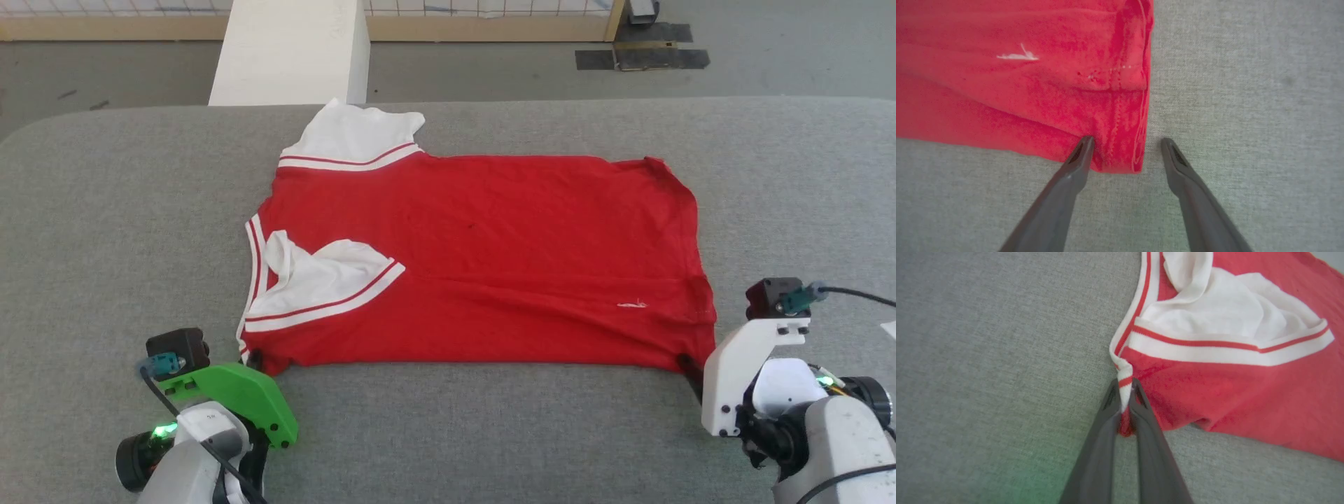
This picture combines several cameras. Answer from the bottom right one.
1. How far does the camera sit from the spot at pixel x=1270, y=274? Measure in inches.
6.4 in.
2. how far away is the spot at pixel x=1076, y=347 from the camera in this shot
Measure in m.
0.108 m.
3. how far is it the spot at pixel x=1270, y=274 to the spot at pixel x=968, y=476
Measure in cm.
28.2 cm.
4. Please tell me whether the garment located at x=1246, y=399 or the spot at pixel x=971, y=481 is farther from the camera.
The garment located at x=1246, y=399.
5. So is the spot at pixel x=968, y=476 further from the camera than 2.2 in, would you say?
Yep.
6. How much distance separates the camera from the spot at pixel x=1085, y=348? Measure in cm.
10.9 cm.
